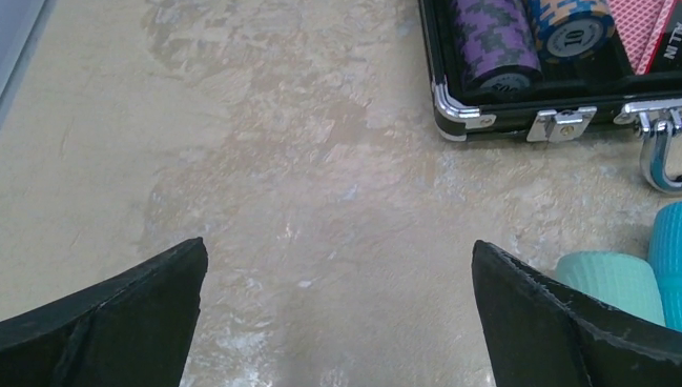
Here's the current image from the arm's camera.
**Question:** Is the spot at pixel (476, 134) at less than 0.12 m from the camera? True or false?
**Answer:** False.

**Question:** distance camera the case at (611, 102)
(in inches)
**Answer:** 8.0 in or so.

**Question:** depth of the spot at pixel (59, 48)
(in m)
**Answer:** Somewhere near 0.307 m.

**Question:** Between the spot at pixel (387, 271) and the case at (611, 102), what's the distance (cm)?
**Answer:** They're about 13.3 cm apart.

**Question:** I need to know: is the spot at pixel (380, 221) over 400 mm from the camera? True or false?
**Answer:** False.

